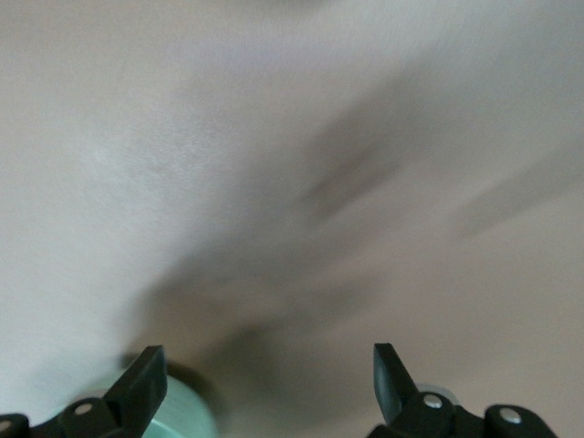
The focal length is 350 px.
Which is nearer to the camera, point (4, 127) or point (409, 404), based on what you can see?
point (409, 404)

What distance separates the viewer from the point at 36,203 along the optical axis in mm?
240

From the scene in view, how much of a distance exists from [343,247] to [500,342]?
127 millimetres

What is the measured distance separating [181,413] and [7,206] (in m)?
0.193

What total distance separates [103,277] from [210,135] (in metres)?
0.146

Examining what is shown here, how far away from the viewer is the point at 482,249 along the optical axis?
206mm

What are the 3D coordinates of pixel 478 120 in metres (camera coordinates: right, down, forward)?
(0.092, -0.049, 0.174)

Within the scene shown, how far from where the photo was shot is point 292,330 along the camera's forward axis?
25.8 centimetres

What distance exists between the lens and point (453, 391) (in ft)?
0.860

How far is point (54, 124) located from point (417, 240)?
228 millimetres

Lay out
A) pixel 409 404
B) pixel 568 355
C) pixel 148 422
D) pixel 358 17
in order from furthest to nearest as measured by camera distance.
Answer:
pixel 568 355
pixel 358 17
pixel 148 422
pixel 409 404

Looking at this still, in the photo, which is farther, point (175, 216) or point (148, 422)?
point (175, 216)

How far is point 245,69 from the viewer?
0.180m

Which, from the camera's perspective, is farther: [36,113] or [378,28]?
[36,113]

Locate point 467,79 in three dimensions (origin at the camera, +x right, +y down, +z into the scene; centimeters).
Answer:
(8.2, -6.7, 16.7)

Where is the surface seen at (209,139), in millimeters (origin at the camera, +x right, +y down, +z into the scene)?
(-48, -46, 200)

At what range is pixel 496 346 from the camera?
0.237m

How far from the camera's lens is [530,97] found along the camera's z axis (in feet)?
0.544

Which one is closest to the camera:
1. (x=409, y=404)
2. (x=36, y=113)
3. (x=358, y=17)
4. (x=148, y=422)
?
(x=409, y=404)

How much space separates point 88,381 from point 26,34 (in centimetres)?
29.1

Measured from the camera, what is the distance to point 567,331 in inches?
8.79

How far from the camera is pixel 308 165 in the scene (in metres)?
0.198

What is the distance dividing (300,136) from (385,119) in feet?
0.148
